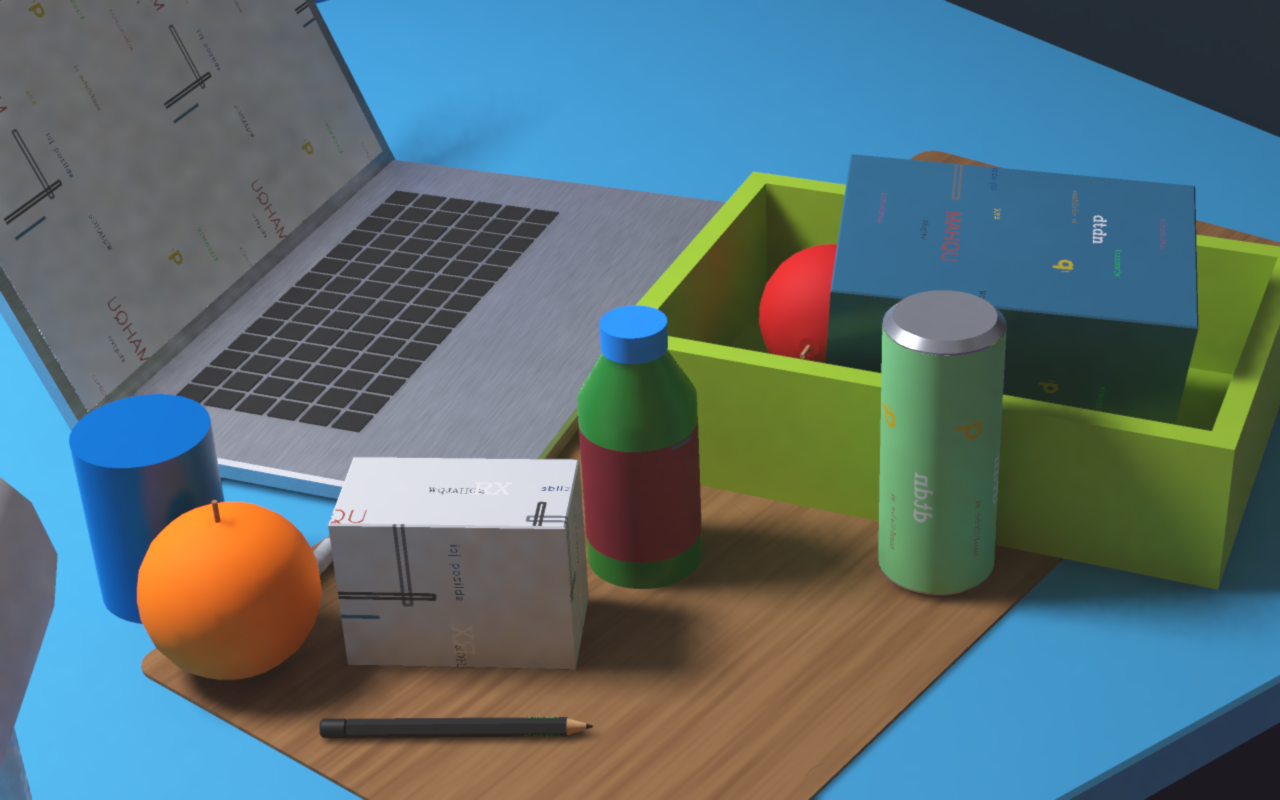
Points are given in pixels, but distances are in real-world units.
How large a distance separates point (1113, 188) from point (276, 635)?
1.476 ft

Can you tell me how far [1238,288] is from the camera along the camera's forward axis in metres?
1.093

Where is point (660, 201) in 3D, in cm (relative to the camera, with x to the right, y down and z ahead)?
(1.3, -12.2, 130.6)

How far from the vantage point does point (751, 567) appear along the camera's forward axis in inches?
39.15

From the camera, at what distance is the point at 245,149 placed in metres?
1.251

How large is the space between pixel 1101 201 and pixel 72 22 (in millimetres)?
554

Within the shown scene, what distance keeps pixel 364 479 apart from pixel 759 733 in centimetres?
20.5

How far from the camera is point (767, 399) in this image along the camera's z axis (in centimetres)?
101.3

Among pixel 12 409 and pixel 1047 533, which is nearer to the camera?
pixel 1047 533

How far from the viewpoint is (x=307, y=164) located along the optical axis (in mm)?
1298

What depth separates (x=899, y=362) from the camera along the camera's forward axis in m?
0.912

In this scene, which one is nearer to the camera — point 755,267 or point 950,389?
point 950,389

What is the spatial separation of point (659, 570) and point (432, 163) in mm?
505

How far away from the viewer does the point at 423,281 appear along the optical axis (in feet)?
4.024

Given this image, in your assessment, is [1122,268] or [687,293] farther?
[687,293]

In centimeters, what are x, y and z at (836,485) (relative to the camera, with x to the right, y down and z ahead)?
(9.4, 4.1, 102.2)

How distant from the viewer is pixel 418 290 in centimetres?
121.7
